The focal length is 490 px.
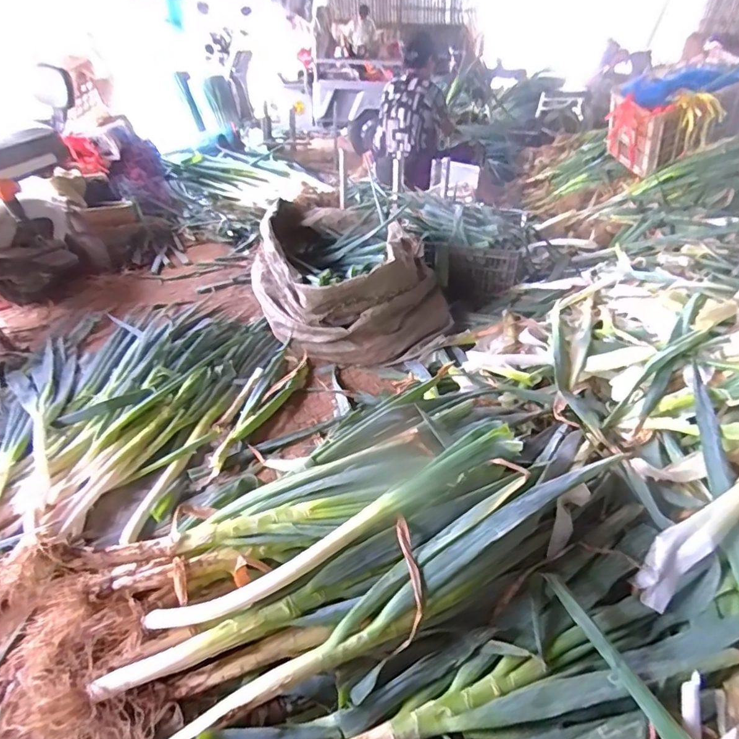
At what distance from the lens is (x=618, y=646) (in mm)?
790

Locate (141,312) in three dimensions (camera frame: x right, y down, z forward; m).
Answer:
(-0.821, -0.205, 1.761)

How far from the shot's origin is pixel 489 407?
109.2cm

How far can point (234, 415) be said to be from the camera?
52.25 inches

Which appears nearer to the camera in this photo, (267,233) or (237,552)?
(237,552)

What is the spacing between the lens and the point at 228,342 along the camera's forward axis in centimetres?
158.2

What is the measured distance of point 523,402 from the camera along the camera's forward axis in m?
1.227

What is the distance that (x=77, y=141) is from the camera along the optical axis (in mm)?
2166

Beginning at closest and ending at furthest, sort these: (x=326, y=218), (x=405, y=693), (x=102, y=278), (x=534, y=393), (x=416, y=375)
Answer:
(x=405, y=693) → (x=534, y=393) → (x=416, y=375) → (x=326, y=218) → (x=102, y=278)

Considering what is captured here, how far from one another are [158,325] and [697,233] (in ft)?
6.952

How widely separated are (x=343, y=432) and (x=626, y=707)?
0.646 meters

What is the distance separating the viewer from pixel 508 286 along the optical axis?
1749mm

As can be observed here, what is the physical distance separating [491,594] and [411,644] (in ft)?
0.514

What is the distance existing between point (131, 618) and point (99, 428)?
1.937 feet

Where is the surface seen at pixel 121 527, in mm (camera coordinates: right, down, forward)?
(-509, 324, 1004)

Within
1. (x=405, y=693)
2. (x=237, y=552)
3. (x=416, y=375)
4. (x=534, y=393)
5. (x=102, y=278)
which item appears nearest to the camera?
(x=405, y=693)

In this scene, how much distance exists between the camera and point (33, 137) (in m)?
1.642

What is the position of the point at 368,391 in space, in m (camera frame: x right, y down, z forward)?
(-0.002, 0.065, 1.478)

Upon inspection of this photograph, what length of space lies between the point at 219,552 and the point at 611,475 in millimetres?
757

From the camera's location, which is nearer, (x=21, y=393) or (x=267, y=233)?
(x=21, y=393)

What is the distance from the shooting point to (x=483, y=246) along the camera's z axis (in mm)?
1715

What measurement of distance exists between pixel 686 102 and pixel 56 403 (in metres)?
2.750

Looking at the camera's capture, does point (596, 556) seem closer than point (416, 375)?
Yes
